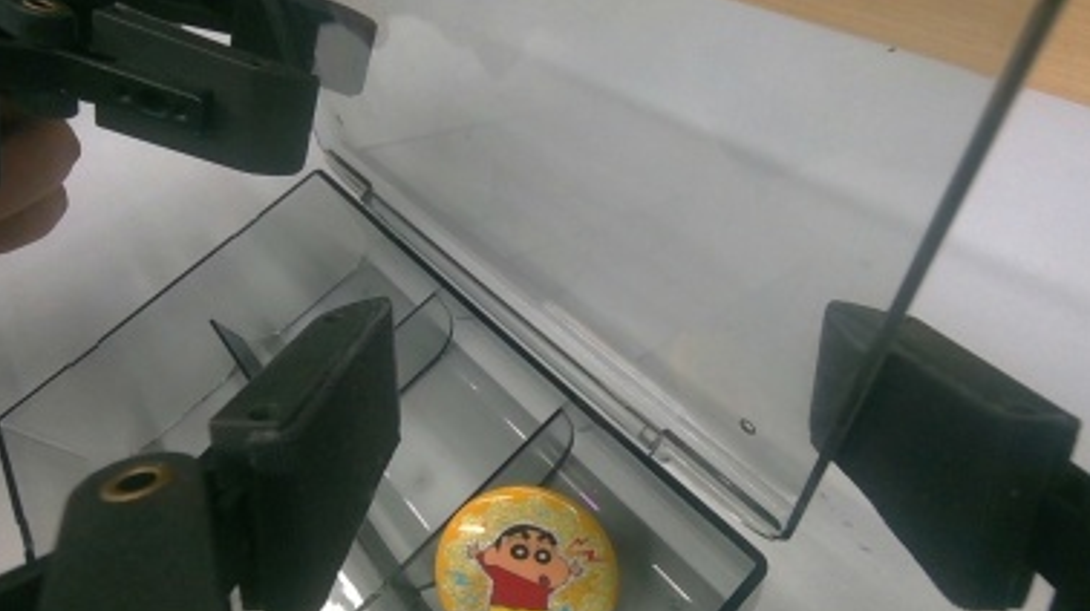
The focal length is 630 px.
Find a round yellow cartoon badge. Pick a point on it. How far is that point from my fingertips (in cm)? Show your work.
Where the fingertips would meet: pixel (591, 333), depth ~ 11.2 cm
Round yellow cartoon badge: pixel (526, 566), depth ~ 14.5 cm
Forward = object depth - fingertip depth = 14.5 - 11.2 = 3.3 cm
Right of the fingertips ~ -1.2 cm
Down from the fingertips ~ 5.6 cm
Straight-line distance = sqrt(forward**2 + right**2 + down**2) = sqrt(3.3**2 + (-1.2)**2 + 5.6**2) = 6.6 cm
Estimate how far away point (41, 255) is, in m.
0.306
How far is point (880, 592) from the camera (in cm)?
14.5
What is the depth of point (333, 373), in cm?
7.3
